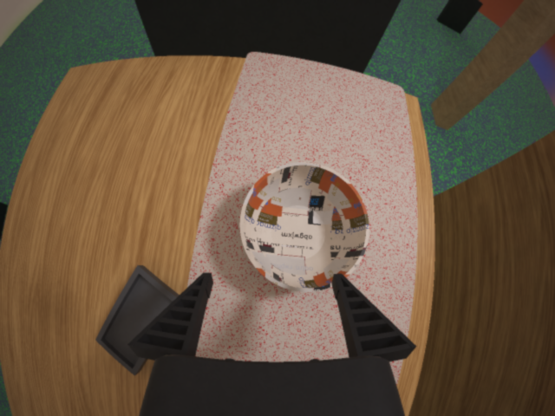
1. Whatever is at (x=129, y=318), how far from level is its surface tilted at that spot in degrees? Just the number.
0
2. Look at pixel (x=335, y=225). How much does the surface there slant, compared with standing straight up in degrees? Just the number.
48
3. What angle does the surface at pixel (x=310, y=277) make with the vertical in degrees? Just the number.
32
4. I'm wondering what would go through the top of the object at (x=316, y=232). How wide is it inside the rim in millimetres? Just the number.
102
